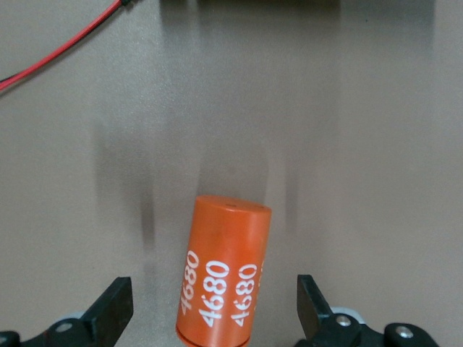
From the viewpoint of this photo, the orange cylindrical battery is 14.6 cm away.
